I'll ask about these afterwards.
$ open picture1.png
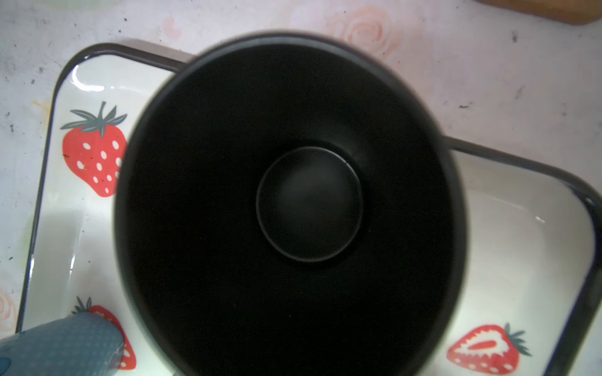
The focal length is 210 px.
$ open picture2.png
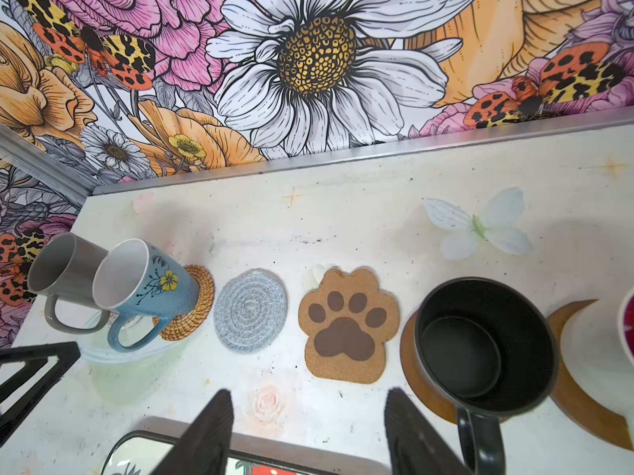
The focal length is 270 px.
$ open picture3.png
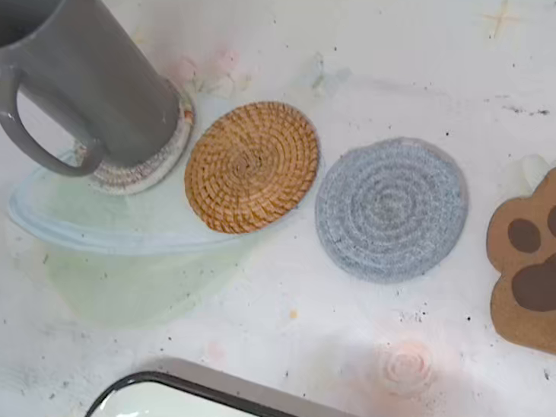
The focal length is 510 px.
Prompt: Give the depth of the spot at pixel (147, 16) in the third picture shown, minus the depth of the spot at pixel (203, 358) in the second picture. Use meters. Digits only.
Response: 0.21

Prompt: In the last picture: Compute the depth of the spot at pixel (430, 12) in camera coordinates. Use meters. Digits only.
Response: 0.43

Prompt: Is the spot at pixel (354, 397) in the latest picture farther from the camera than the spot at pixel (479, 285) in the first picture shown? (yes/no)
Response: Yes.

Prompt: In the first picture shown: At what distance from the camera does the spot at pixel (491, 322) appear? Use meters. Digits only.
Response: 0.13

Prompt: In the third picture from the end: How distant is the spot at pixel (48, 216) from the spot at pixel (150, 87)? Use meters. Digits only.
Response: 0.12

